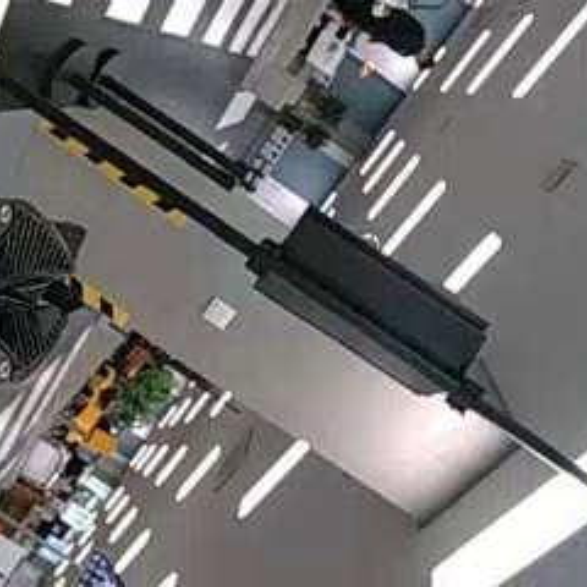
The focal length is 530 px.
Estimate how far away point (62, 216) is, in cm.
248.7
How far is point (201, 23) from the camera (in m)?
3.474
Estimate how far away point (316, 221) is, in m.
1.656
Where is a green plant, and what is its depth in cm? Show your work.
Pixel: (143, 392)
Endpoints: (120, 410), (166, 369)
Span in pixels = sqrt((166 - 120)^2 + (410 - 369)^2) = 62 px
Real span ≈ 99.2 cm
Depth = focal length * real span / span in pixels = 530 * 99.2 / 62 = 848.0 cm
